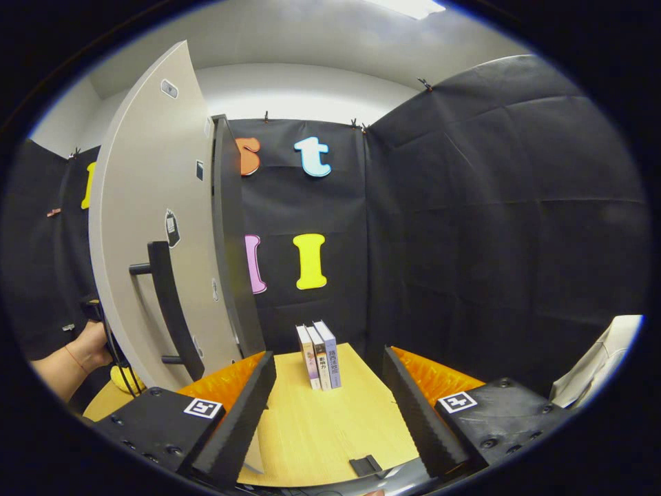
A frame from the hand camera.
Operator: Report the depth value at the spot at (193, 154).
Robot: About 27.4 cm.
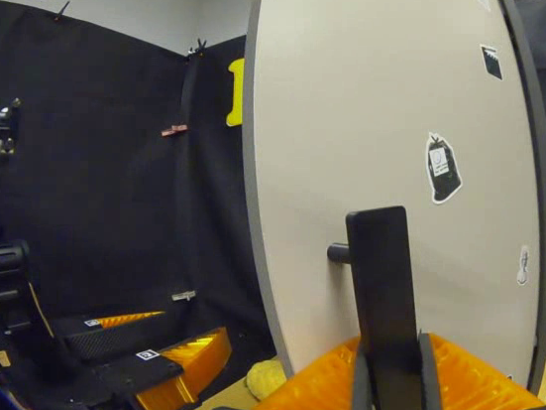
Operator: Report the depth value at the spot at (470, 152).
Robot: About 20.0 cm.
